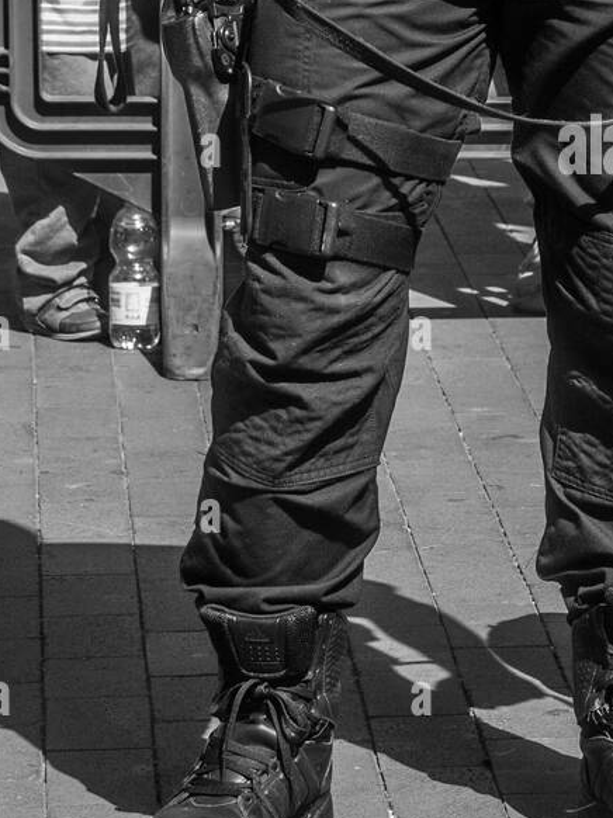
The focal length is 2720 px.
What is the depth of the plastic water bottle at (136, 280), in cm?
637.5
